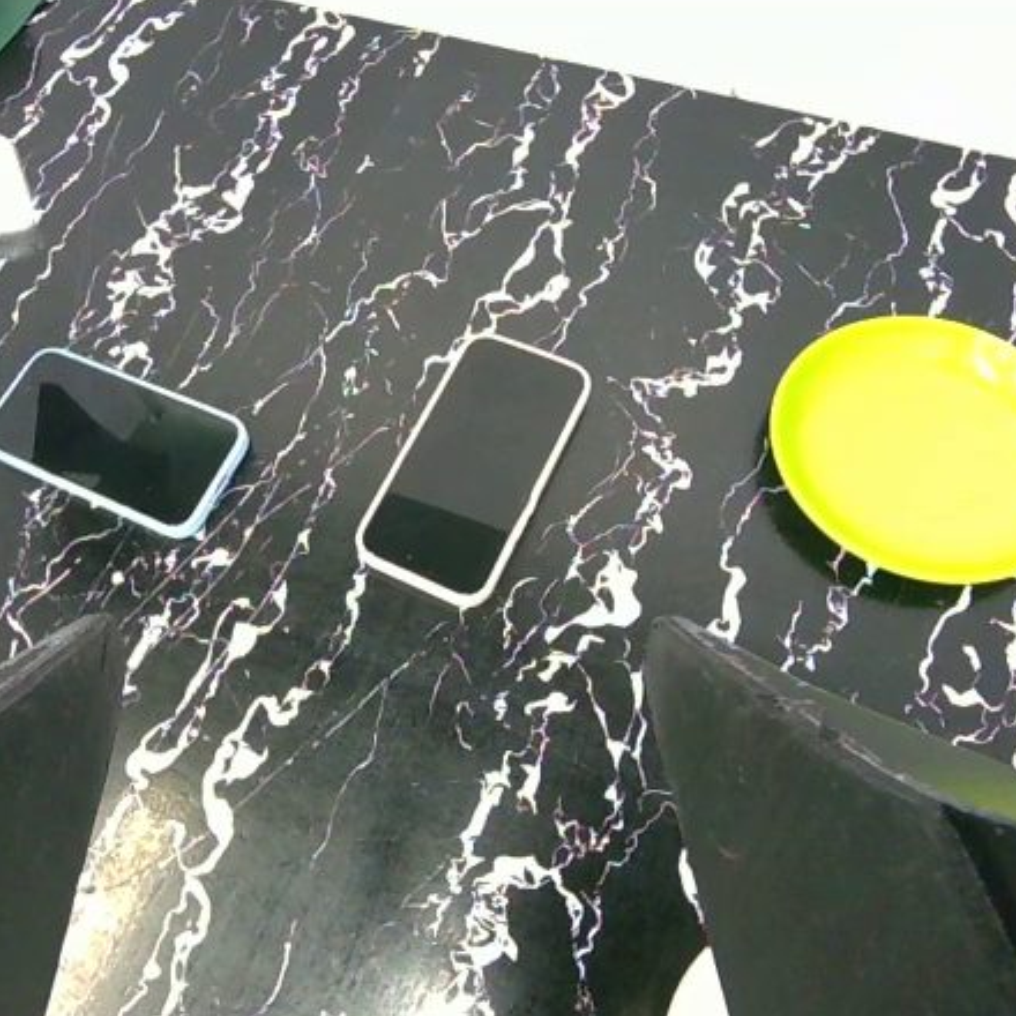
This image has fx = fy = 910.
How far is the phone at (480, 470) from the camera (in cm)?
49.1
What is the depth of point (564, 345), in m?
0.517
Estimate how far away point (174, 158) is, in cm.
61.5
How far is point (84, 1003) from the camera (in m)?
0.398
